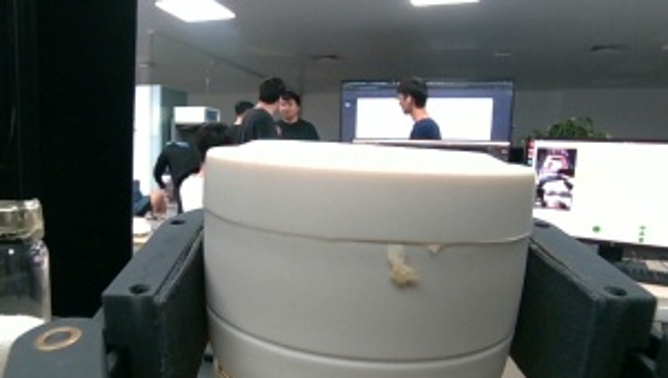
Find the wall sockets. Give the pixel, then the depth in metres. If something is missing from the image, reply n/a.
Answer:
n/a
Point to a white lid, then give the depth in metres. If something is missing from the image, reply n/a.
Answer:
369,265, 0.06 meters
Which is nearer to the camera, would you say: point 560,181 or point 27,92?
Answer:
point 27,92
